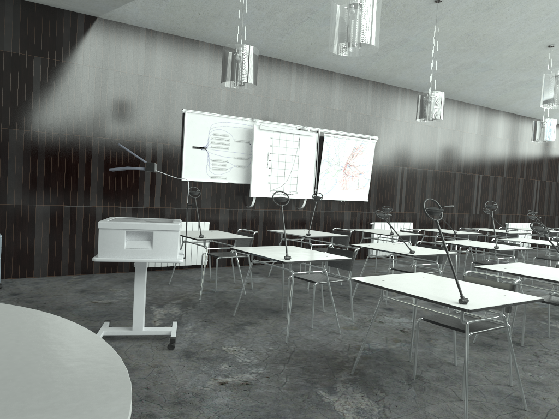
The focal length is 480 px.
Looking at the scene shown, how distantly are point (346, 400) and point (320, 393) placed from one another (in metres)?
0.17

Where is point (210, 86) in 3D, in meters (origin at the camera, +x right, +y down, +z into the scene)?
(-1.00, -1.78, 6.99)

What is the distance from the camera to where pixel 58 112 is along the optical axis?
19.3ft

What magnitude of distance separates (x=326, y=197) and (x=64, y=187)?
413 centimetres

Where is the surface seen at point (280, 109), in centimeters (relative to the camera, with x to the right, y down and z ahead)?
(1, -159, 768)

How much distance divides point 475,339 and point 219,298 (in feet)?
8.44

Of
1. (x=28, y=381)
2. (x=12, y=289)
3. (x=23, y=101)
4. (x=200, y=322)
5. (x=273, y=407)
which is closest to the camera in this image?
(x=28, y=381)

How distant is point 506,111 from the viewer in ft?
36.4

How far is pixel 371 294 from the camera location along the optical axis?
580cm

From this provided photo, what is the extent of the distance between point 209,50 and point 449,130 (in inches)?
217

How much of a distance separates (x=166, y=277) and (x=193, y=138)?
198 cm

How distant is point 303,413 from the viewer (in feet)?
8.69

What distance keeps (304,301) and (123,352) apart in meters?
2.30

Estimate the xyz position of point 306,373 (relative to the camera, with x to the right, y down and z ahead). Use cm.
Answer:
(18, 109, 322)

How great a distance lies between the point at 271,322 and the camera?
4.40 m

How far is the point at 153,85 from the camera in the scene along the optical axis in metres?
6.53

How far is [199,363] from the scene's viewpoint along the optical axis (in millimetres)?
3312

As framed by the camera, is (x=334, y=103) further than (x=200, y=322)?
Yes

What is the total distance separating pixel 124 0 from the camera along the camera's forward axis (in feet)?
16.3

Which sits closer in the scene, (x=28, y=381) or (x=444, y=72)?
(x=28, y=381)

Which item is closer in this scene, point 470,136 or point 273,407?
point 273,407

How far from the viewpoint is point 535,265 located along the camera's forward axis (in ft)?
13.8

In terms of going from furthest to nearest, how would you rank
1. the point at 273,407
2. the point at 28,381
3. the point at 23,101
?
the point at 23,101
the point at 273,407
the point at 28,381
